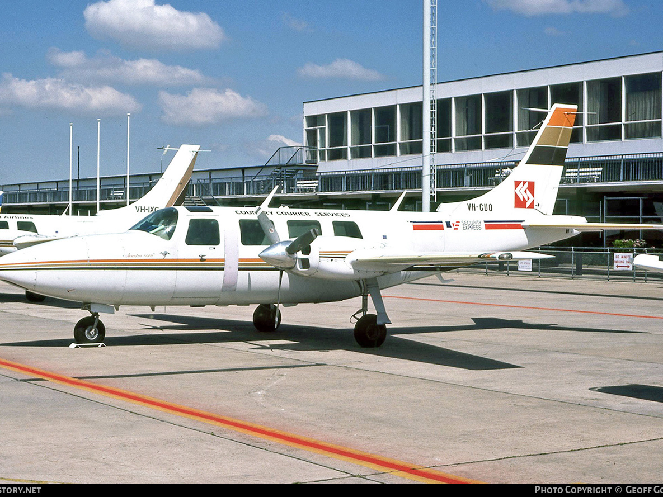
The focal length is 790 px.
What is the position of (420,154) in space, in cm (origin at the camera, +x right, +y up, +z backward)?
(574, 606, -5124)

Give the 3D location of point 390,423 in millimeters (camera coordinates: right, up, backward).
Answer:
(680, -2009, -9116)

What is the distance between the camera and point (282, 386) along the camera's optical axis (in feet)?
37.2

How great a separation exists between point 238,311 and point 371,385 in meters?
11.4

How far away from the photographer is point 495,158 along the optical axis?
47764 millimetres

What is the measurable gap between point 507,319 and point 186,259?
971 cm

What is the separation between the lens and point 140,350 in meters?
14.6

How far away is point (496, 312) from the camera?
22.6 m

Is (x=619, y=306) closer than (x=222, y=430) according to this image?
No

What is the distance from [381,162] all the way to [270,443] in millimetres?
46786

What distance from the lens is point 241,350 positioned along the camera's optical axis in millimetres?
14839

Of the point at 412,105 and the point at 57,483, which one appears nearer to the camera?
the point at 57,483

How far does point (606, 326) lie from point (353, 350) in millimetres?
7532

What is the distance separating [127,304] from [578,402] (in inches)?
325

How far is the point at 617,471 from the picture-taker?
7066mm

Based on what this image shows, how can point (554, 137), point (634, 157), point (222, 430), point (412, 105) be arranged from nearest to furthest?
point (222, 430) → point (554, 137) → point (634, 157) → point (412, 105)

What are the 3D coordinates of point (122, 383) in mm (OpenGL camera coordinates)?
(-2971, -1922, -11286)

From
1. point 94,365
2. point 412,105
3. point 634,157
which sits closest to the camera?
point 94,365

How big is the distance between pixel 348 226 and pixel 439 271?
83.4 inches

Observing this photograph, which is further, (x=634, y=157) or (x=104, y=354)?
(x=634, y=157)

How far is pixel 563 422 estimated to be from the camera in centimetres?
920

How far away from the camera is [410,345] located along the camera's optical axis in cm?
1593

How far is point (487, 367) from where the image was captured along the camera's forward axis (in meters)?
13.3
